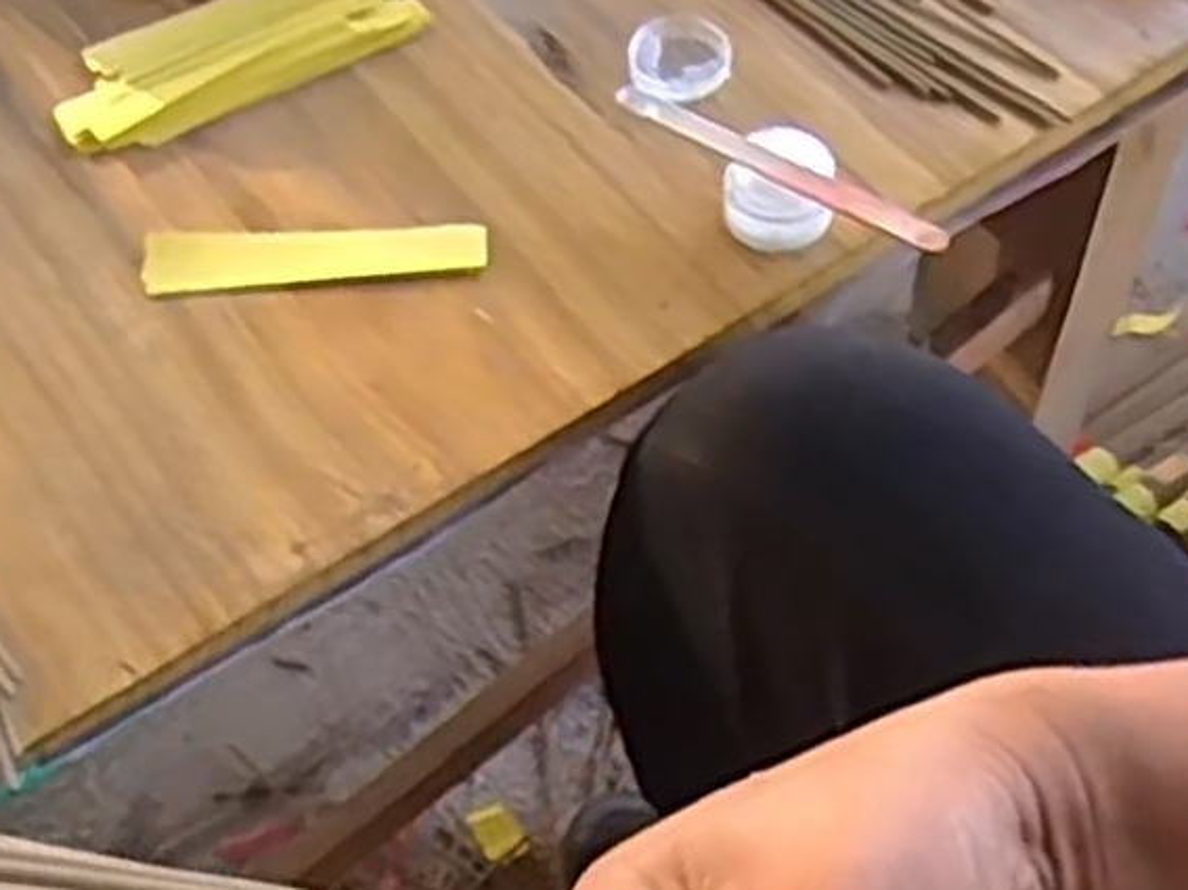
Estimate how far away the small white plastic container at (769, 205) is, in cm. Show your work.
Endpoints: (778, 126), (778, 254)
Physical span: about 4.4 cm
Span in pixels = 254 - 126 = 128 px
Focal length: about 1510 px
Distance = focal length * physical span / span in pixels = 1510 * 4.4 / 128 = 51.9 cm
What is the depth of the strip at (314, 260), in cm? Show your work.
Endpoints: (140, 264), (488, 256)
Physical span: about 12.0 cm
Span in pixels = sqrt((488 - 140)^2 + (264 - 256)^2) = 348 px
Distance = focal length * physical span / span in pixels = 1510 * 12.0 / 348 = 52.1 cm
